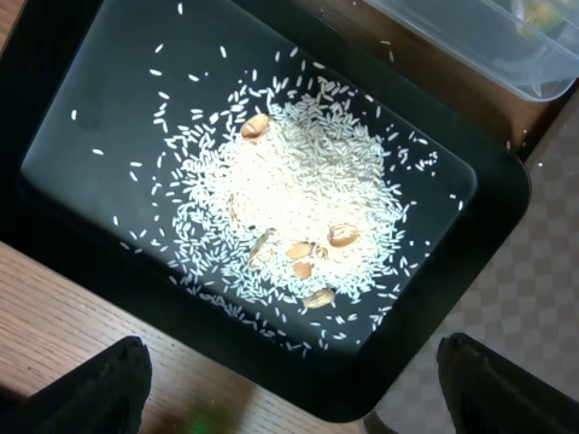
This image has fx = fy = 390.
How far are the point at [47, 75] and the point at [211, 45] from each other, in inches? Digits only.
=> 3.7
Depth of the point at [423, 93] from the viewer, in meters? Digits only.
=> 0.194
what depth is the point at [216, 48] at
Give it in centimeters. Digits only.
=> 22.6
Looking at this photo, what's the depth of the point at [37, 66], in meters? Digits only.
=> 0.210
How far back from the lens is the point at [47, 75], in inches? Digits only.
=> 8.6
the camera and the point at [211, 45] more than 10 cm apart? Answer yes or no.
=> yes
